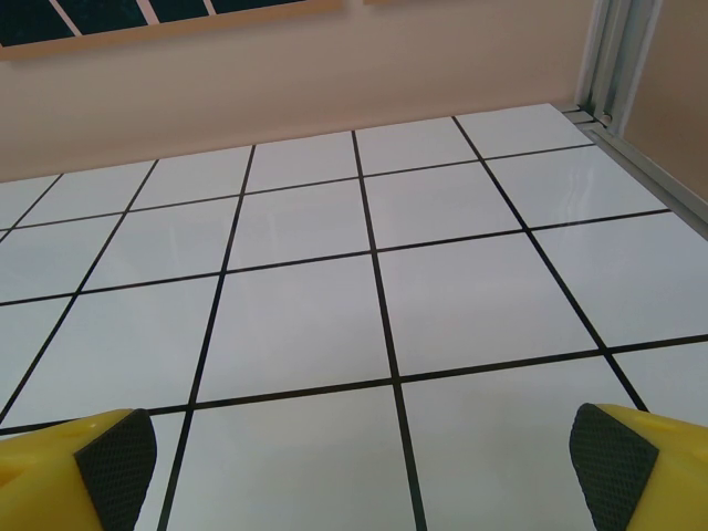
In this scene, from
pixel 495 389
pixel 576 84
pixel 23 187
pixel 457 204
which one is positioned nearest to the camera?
pixel 495 389

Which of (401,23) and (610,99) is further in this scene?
(610,99)

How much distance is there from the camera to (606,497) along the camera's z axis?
0.081m

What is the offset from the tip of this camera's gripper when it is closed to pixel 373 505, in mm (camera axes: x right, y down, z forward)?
(6, 56, 74)

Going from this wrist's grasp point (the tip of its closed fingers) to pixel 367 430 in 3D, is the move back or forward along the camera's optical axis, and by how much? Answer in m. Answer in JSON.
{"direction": "forward", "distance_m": 0.098}

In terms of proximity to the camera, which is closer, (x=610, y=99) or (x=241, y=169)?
(x=241, y=169)

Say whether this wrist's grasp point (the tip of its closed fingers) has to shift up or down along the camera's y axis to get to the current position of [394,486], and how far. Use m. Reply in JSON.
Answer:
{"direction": "down", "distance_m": 0.051}

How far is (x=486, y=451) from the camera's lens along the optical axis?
6.98 inches

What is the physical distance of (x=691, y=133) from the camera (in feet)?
1.172

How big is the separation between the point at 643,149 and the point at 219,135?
1.389ft

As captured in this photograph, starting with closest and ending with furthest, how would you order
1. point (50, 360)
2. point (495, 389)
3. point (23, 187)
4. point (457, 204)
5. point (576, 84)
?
point (495, 389) → point (50, 360) → point (457, 204) → point (23, 187) → point (576, 84)

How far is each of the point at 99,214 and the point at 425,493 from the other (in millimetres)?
343

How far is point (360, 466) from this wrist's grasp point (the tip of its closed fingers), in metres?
0.098

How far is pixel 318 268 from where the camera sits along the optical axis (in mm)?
279

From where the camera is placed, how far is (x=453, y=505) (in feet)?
0.537

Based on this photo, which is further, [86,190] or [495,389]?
[86,190]

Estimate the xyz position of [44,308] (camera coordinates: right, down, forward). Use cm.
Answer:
(-20.1, 2.5, 28.2)

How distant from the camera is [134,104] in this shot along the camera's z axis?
0.442 meters

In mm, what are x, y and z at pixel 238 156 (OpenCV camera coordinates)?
(-111, -110, 421)

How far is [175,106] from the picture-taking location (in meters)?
0.446

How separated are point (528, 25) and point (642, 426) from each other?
17.90 inches

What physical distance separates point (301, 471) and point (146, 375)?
0.342 ft

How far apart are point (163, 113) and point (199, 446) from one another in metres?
0.373

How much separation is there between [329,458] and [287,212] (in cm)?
19.7

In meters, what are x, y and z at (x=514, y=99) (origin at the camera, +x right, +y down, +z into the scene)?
(0.172, -0.183, 0.464)

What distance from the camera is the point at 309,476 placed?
7.03 inches

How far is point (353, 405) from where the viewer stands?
20.2cm
